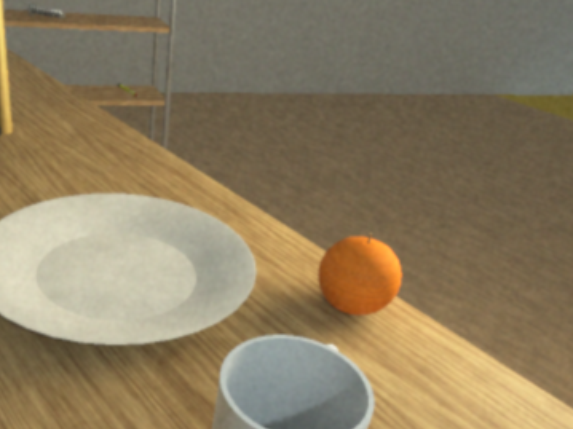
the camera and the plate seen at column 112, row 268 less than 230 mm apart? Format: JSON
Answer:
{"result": false}
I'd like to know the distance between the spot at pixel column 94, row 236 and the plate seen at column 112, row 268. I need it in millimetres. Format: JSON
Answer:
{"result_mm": 65}
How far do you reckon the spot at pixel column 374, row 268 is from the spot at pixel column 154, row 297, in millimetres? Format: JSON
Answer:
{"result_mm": 201}
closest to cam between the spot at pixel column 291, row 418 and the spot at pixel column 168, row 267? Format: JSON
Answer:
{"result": "spot at pixel column 291, row 418"}
